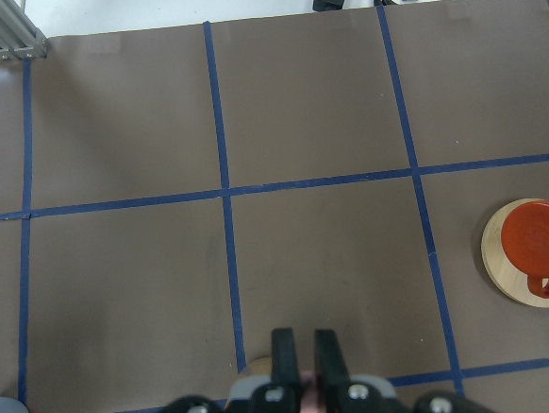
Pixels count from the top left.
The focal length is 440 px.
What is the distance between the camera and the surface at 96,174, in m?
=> Approximately 0.540 metres.
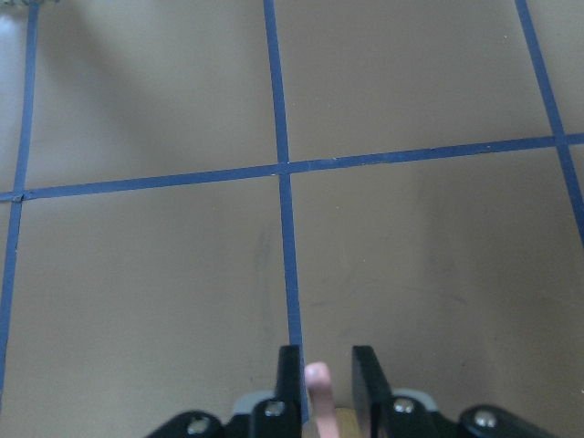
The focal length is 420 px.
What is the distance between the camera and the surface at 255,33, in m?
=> Approximately 0.410 metres.
